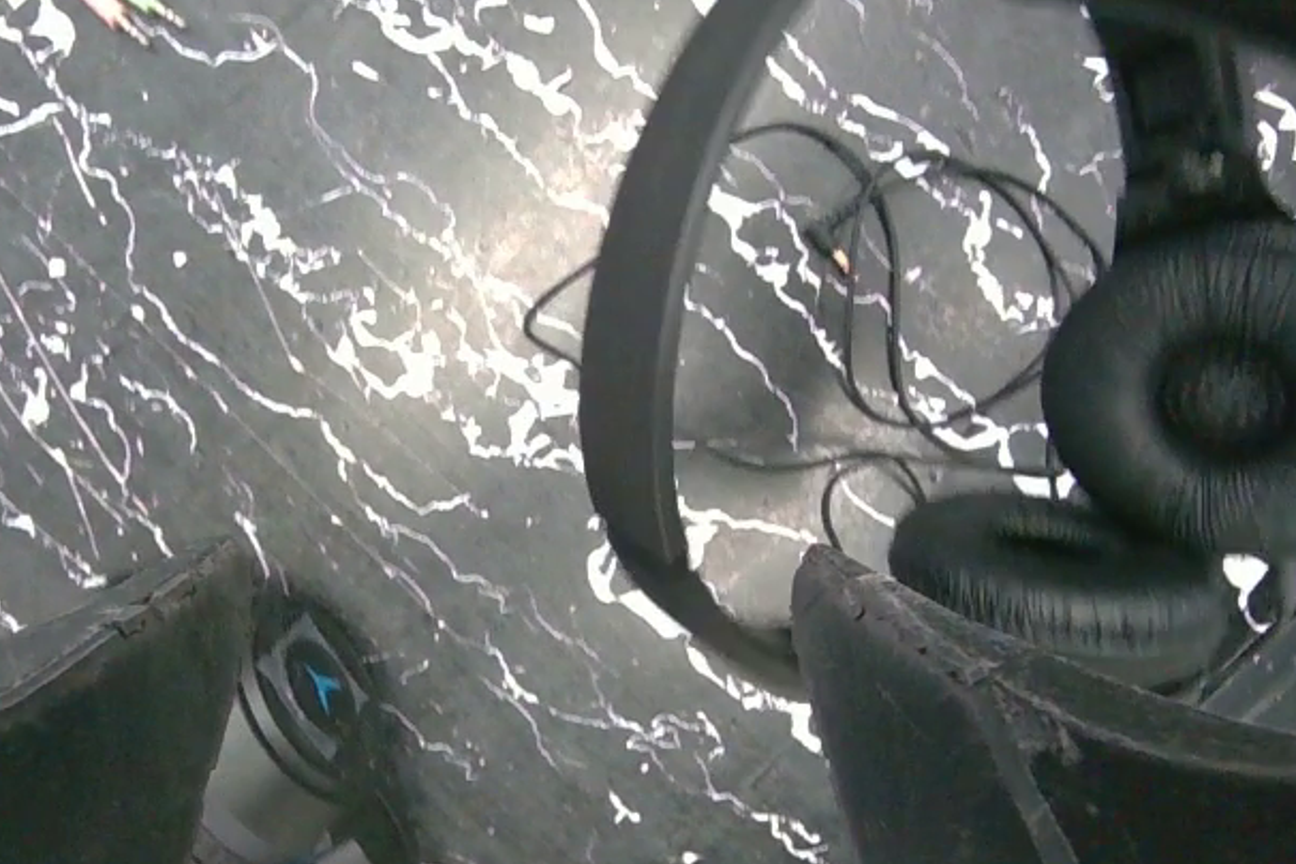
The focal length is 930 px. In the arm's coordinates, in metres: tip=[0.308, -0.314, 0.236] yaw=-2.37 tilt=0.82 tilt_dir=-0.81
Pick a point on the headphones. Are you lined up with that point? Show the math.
Headphones: at (1226, 285)
Spot straight below the gripper: (517, 458)
Error right in the image ≈ 0.134 m
Error up in the image ≈ 0.046 m
Image right, in the arm's axes = (cos(yaw), sin(yaw)) = (cos(-2.37), sin(-2.37)) = (-0.717, -0.697)
Image up, in the arm's axes = (-sin(yaw), cos(yaw)) = (0.697, -0.717)
Move = error right × image right + error up × image up = 0.134 × (-0.717, -0.697) + 0.046 × (0.697, -0.717) = (-0.064, -0.126) m
Target = tip + move = (0.308, -0.314) + (-0.064, -0.126) = (0.244, -0.440) m
Distance to move = √((-0.064)² + (-0.126)²) = 0.141 m
Lined up (within 0.02 m)? 0.141 ≥ 0.02, so no
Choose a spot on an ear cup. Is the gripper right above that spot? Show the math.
Ear cup: at (1252, 358)
Spot straight below the gripper: (517, 458)
Error right in the image ≈ 0.141 m
Error up in the image ≈ 0.033 m
Image right, in the arm's axes = (cos(yaw), sin(yaw)) = (cos(-2.37), sin(-2.37)) = (-0.717, -0.697)
Image up, in the arm's axes = (-sin(yaw), cos(yaw)) = (0.697, -0.717)
Move = error right × image right + error up × image up = 0.141 × (-0.717, -0.697) + 0.033 × (0.697, -0.717) = (-0.078, -0.122) m
Target = tip + move = (0.308, -0.314) + (-0.078, -0.122) = (0.230, -0.436) m
Distance to move = √((-0.078)² + (-0.122)²) = 0.145 m
Lined up (within 0.02 m)? 0.145 ≥ 0.02, so no
